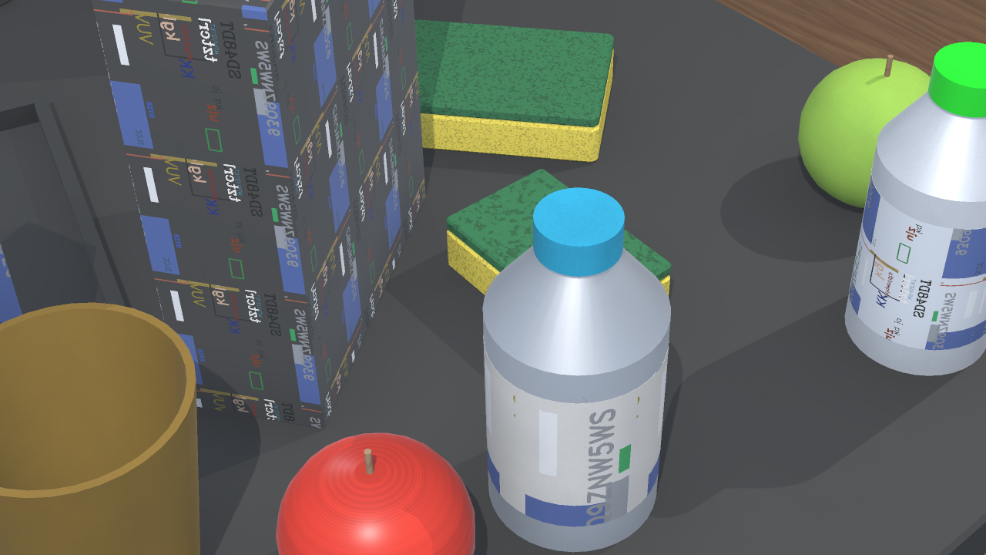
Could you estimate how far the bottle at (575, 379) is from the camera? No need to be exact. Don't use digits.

Fifty-one centimetres.

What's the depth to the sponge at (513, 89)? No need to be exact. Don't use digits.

Seventy-four centimetres.

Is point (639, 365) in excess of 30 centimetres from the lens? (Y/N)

Y.

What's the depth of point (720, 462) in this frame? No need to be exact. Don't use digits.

Sixty centimetres.

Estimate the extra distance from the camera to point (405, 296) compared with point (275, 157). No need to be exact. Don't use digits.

Fifteen centimetres.

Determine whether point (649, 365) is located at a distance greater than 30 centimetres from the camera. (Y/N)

Y.

